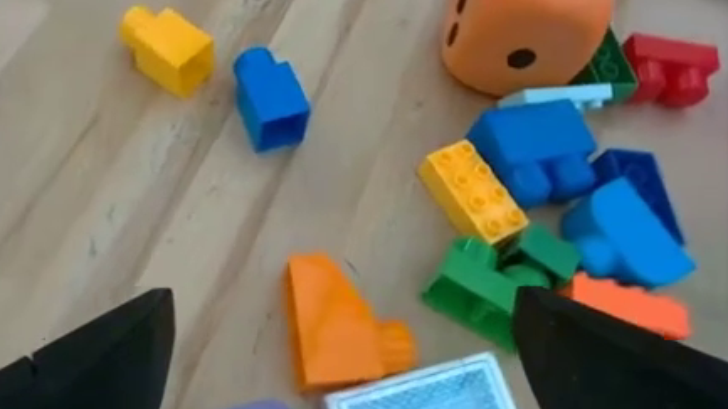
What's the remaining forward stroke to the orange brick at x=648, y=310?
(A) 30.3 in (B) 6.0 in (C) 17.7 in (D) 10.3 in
B
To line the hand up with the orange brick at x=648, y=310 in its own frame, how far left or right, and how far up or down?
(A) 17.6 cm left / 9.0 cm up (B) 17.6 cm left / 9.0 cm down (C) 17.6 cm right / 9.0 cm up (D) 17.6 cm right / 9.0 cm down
D
